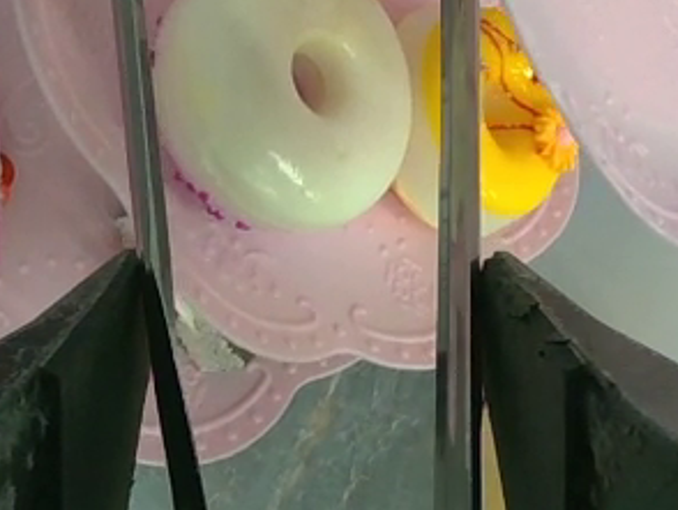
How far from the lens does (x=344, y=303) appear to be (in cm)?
24.1

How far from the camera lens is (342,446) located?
0.382m

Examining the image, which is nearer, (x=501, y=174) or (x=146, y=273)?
(x=146, y=273)

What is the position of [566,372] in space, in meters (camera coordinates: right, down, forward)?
(0.025, 0.013, 0.100)

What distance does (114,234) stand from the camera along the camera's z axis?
309mm

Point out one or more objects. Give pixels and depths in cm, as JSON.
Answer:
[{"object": "white donut", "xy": [280, 84], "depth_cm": 19.8}]

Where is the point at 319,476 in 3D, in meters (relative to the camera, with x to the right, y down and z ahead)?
(-0.008, 0.088, 0.372)

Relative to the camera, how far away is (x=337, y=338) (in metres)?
0.233

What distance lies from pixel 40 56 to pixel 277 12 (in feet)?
0.174

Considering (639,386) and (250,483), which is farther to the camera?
(250,483)

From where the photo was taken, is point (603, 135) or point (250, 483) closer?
point (603, 135)

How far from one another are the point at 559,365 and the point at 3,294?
0.738ft

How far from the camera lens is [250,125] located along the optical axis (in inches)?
7.59

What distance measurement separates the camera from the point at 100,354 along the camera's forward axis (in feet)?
0.376

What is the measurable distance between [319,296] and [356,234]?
2.4cm

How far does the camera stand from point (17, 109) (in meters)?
0.288

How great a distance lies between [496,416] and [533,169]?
0.141 metres

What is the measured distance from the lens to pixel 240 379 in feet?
1.094
